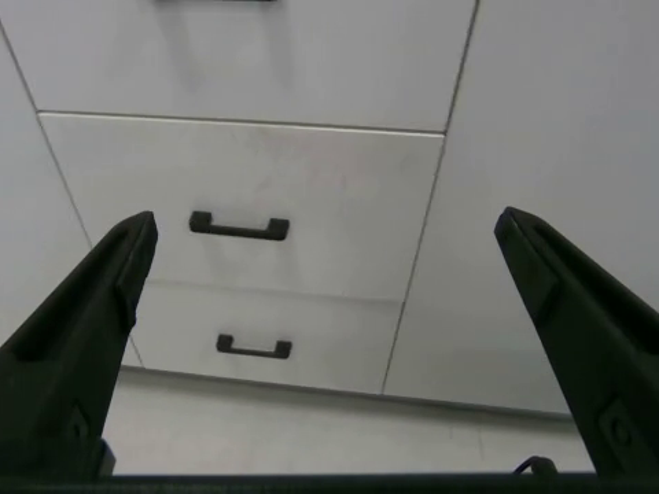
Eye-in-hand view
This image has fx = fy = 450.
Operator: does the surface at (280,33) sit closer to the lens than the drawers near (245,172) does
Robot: yes
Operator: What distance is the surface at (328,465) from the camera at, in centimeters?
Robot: roughly 68.0 centimeters
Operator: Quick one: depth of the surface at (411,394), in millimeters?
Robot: roughly 643 millimeters
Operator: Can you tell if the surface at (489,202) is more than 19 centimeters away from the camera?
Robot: yes
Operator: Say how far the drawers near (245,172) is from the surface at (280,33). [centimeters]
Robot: roughly 12.9 centimeters
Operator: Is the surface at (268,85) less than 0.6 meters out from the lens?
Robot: yes
